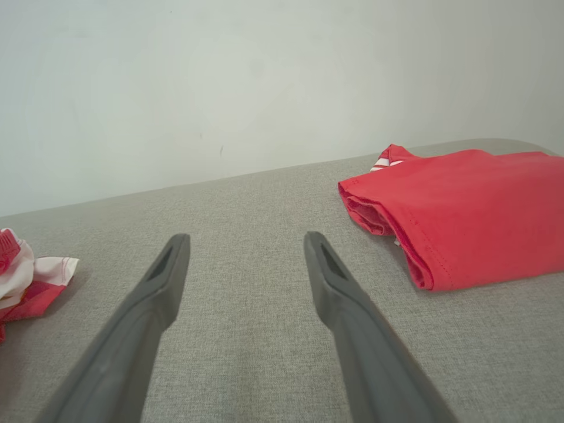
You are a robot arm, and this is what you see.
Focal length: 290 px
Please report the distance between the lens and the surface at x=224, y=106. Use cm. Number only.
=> 55.1
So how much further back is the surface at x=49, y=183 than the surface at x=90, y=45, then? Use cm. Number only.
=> 10.8
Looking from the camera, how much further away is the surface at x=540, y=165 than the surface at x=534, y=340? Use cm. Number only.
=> 10.0
